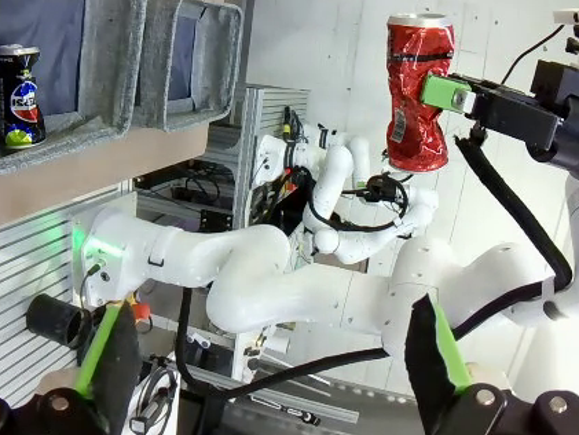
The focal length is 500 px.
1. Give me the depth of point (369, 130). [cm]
349
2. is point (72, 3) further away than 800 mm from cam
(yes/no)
No.
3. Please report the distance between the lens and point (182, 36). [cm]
87
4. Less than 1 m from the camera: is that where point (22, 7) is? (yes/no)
Yes.
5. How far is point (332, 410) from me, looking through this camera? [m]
1.20
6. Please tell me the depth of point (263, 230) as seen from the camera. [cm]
99
